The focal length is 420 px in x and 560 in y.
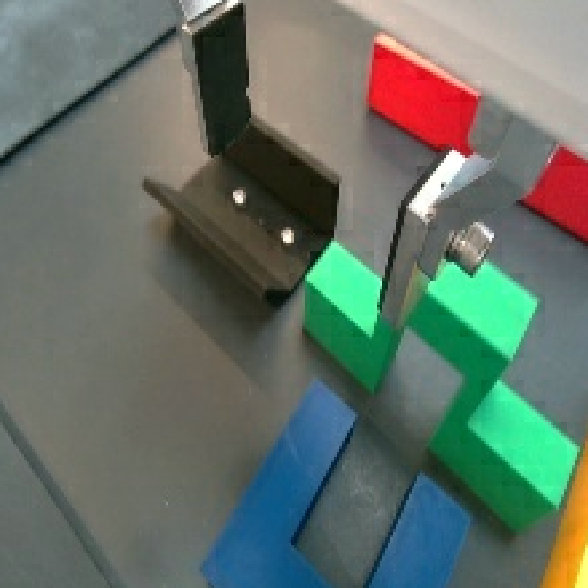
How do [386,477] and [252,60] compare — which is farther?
[252,60]

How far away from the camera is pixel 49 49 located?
1.255 feet

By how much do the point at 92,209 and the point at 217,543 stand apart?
0.790 ft

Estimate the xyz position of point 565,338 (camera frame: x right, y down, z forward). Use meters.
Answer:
(0.193, 0.023, 0.300)

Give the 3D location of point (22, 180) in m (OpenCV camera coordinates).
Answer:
(-0.241, -0.076, 0.359)

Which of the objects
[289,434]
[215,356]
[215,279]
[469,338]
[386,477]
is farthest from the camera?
[215,279]

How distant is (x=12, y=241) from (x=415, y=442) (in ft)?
1.08

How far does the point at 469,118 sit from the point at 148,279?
27.4cm

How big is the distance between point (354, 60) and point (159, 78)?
204mm

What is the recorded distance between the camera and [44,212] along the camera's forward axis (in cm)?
34.3

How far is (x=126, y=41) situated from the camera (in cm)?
42.2

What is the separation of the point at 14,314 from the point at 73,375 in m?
0.07

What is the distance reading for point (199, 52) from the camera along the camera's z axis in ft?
0.47

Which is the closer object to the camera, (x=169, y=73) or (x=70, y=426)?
(x=70, y=426)

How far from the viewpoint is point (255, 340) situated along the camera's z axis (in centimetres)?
29.5

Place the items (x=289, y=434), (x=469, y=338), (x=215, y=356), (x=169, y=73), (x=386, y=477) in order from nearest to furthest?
(x=469, y=338)
(x=289, y=434)
(x=386, y=477)
(x=215, y=356)
(x=169, y=73)

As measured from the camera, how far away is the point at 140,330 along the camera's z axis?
297 millimetres

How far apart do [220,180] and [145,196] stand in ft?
0.21

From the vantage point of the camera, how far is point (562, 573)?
0.22 m

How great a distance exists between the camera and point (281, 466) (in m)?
0.23

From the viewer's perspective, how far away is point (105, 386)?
0.912 feet

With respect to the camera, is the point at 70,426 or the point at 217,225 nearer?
the point at 70,426

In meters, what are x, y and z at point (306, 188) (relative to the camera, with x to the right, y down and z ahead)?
(0.009, -0.060, 0.317)
